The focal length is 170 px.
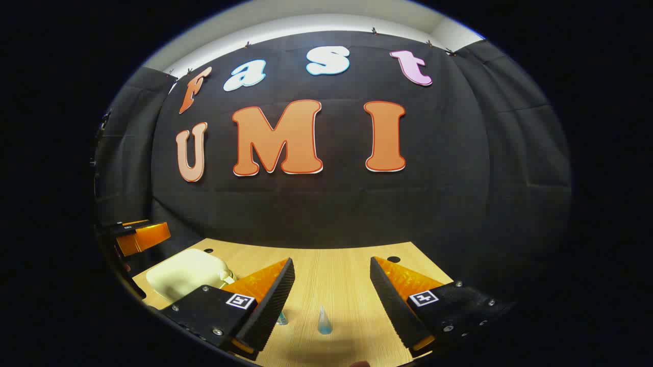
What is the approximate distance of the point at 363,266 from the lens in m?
0.55

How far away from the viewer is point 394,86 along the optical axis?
0.53 metres

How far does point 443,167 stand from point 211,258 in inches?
37.70

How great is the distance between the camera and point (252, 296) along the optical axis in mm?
75

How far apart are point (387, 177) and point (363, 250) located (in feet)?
1.23

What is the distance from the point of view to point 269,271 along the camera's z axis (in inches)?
4.51

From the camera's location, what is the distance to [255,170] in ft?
1.97

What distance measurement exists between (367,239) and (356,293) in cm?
32.1

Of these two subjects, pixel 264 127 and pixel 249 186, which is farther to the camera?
pixel 249 186

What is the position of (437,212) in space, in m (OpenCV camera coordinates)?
(0.522, 0.128, 0.648)

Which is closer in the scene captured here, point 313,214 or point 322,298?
point 322,298

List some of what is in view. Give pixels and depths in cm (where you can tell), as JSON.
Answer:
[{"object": "table", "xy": [336, 264], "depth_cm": 57.3}, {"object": "small pale blue cone-topped bottle", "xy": [324, 321]}]

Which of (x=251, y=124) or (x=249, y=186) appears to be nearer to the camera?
(x=251, y=124)

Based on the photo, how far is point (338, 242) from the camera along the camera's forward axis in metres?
0.70

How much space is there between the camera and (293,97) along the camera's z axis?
537 millimetres

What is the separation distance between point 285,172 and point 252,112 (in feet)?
1.04

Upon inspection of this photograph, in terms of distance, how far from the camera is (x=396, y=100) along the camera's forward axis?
0.54 meters

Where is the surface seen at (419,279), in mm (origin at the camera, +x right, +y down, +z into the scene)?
(67, 76, 90)
